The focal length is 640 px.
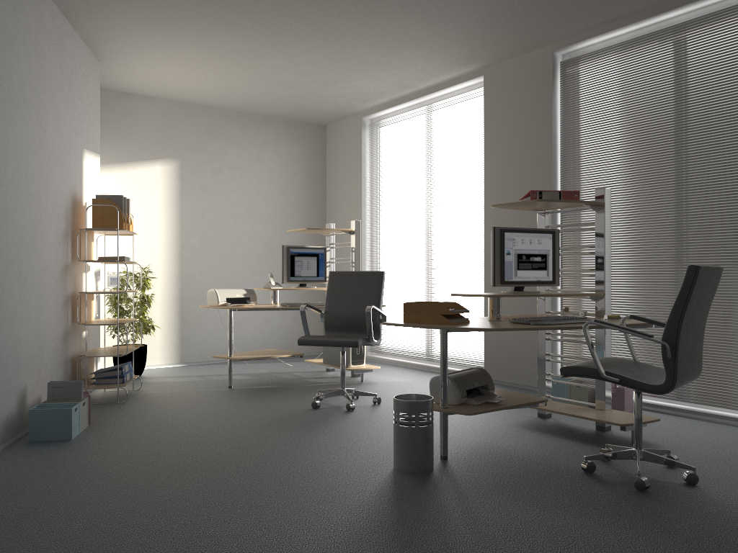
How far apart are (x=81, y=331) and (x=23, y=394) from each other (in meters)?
1.33

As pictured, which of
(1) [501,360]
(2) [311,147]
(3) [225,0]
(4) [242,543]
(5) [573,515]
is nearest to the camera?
(4) [242,543]

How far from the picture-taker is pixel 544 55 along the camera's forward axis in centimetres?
554

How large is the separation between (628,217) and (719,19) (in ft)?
4.89

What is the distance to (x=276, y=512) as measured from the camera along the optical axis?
2694 mm

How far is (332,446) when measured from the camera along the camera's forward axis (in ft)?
12.3

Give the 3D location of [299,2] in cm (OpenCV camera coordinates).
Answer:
(-50, -199, 464)

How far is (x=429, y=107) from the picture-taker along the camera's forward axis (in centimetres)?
689

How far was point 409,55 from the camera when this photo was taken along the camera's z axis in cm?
574

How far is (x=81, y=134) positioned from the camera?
5330 millimetres

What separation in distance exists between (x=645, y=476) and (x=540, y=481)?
55 cm

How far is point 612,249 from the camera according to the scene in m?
5.08

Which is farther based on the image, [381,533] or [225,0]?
[225,0]

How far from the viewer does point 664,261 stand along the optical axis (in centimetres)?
474

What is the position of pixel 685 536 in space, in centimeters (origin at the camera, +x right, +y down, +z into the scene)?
(120, 99, 244)

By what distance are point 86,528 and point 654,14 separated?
193 inches

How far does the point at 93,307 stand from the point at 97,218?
2.61 feet

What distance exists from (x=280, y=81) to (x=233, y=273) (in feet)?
7.68

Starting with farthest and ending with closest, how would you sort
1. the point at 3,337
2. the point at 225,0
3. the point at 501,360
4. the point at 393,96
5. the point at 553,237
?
the point at 393,96
the point at 501,360
the point at 225,0
the point at 553,237
the point at 3,337

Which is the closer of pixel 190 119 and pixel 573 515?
pixel 573 515

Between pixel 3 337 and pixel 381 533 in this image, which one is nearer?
pixel 381 533

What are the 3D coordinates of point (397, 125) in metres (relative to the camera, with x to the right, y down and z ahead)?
(0.32, -1.72, 7.27)

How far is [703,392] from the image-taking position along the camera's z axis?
14.8 ft
